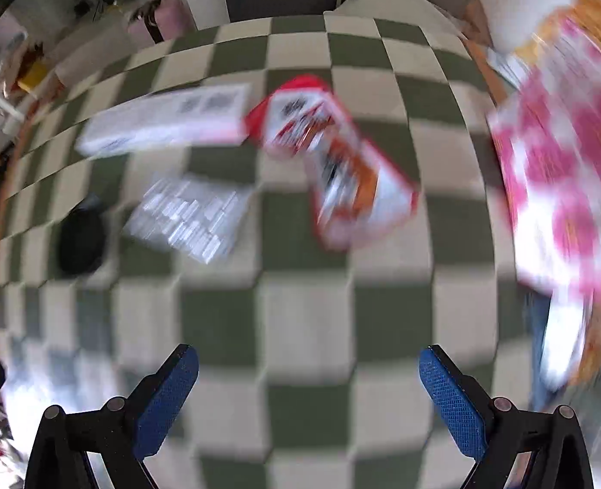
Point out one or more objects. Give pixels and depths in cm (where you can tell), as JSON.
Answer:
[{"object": "carton", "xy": [164, 120], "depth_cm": 29.7}, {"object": "pink-and-white patterned bag", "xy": [577, 172]}, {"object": "red-and-white wrapper", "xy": [336, 159], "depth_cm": 27.3}]

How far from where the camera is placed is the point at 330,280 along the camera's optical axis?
248mm

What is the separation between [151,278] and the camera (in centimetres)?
24.9

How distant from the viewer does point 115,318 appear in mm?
238

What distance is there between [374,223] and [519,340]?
0.240 meters

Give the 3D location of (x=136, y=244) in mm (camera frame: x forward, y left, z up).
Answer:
(258, 185, 5)

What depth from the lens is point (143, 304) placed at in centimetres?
24.2

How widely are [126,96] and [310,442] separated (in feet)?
1.811

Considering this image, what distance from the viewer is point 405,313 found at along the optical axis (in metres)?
0.239

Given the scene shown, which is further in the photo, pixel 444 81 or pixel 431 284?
pixel 444 81

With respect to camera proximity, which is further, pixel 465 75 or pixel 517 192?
pixel 465 75

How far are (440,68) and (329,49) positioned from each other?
18.7 centimetres

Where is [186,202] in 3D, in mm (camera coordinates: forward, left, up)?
(268, 124, 48)

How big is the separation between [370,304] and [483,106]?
37.0cm

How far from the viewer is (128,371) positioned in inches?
8.77

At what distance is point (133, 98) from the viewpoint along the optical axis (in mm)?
318

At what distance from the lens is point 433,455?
0.654 feet

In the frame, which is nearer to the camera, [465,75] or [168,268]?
[168,268]
